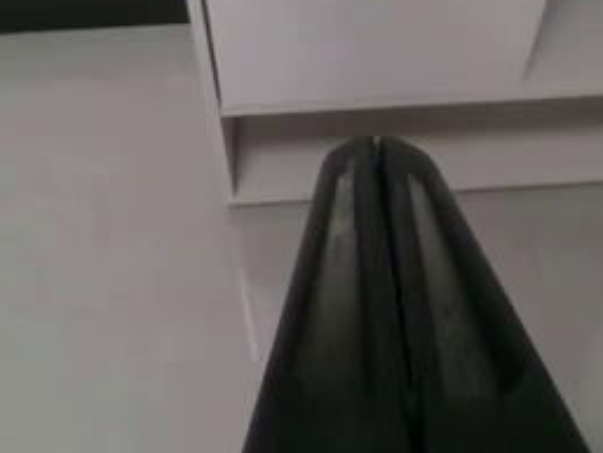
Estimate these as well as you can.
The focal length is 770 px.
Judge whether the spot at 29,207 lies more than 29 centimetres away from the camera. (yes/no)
Yes.
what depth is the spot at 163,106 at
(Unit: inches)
26.8 inches from the camera.
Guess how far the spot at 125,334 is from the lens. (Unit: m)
Close to 0.566 metres.
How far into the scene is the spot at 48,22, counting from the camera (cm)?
71.4 centimetres from the camera.
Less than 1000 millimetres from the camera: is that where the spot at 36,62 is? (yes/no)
Yes.
